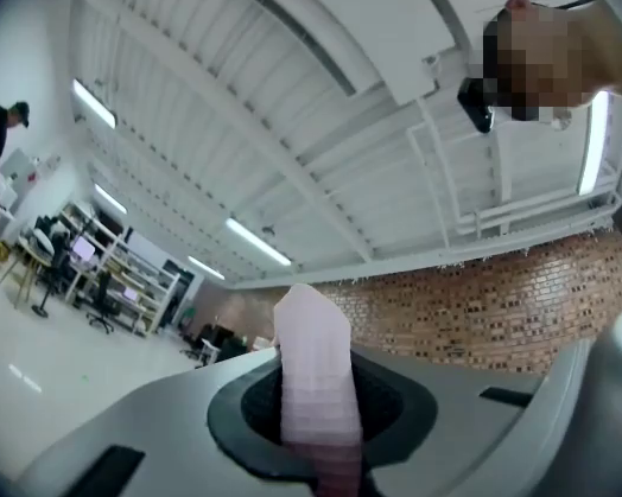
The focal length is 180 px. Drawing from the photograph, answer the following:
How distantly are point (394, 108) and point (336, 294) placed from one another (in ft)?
8.14

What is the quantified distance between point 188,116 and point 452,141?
2699mm

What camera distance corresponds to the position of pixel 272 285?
426.3 cm

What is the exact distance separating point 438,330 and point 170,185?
4.63 meters

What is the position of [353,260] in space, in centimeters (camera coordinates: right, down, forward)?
(74.0, 21.0, 308.7)

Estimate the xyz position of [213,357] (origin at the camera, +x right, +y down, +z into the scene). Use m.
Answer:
(-2.048, 2.259, 3.149)

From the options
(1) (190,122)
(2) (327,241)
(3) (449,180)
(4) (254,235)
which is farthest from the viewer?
(2) (327,241)

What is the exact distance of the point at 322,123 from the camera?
4.706ft

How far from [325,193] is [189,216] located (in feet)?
10.54

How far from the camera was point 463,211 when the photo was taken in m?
1.67

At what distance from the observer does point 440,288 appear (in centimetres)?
171.1

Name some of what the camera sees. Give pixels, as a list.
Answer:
- pink cloth (316,376)

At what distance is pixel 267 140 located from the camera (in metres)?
1.60

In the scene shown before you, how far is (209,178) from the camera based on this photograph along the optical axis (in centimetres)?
241.8

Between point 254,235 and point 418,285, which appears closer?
point 418,285

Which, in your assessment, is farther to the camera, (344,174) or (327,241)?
(327,241)

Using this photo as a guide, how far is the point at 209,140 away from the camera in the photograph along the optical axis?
1860mm

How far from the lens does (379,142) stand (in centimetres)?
143.0
